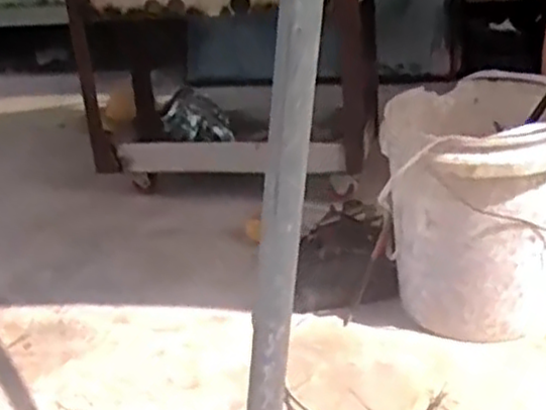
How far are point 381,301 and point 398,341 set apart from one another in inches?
3.85

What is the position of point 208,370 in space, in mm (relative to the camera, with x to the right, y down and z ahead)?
(-109, 278, 1328)

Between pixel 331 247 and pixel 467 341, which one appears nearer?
pixel 467 341

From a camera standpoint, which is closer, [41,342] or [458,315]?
[458,315]

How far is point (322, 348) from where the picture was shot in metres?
1.382

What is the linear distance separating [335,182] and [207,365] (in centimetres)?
69.5

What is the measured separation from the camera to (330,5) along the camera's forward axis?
1.733m

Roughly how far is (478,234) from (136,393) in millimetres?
642

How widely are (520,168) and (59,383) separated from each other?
886 mm

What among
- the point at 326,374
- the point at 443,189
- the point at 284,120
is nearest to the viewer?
the point at 284,120

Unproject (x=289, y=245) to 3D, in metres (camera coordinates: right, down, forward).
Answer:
(0.013, 0.034, 0.654)

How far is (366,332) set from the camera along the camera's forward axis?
1.400 meters

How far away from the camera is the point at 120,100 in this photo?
8.521 ft

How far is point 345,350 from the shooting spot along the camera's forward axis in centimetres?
137.0

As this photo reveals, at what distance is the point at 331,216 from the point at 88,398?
2.018 ft

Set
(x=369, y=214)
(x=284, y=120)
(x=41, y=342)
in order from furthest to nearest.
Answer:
(x=369, y=214) > (x=41, y=342) > (x=284, y=120)

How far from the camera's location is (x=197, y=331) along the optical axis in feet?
4.909

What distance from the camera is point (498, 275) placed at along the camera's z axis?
1.256 meters

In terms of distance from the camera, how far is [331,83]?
1.846 metres

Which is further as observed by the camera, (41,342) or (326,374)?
(41,342)

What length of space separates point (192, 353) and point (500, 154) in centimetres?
60.4

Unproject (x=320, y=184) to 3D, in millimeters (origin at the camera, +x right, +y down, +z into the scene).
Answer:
(112, -49, 1874)

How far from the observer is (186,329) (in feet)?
4.904
